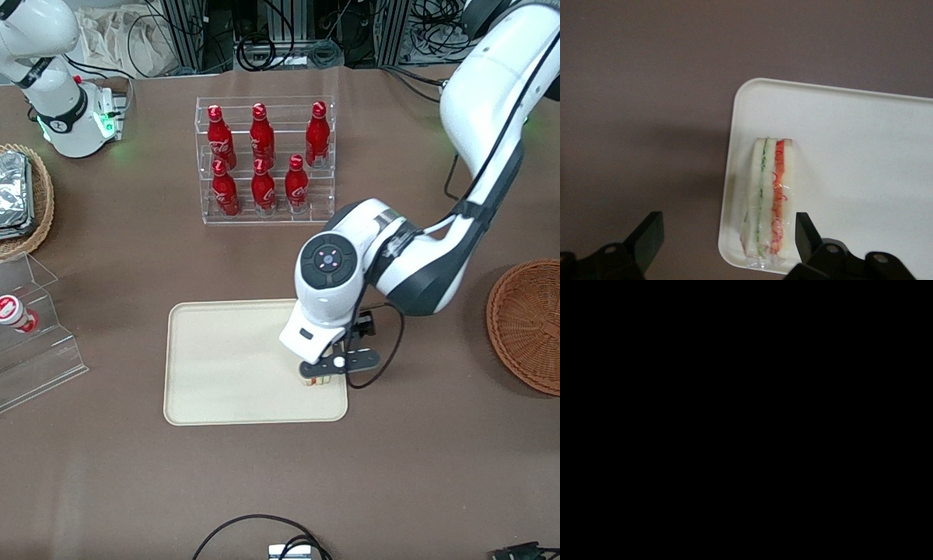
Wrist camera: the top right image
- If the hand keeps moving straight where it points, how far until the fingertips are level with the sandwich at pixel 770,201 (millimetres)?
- 80 millimetres along the approach axis.
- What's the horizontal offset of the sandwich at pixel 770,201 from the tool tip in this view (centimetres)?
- Roughly 3.7 centimetres right.
